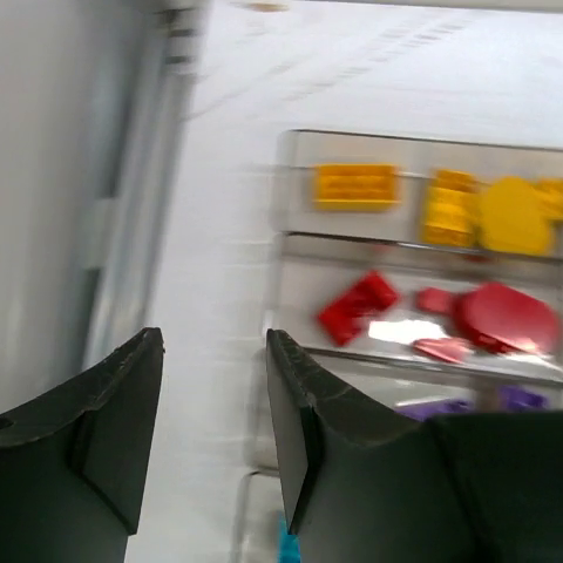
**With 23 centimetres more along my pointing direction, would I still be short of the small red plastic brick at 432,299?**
nope

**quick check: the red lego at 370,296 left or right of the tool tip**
right

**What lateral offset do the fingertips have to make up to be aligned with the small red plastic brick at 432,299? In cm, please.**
16.1 right

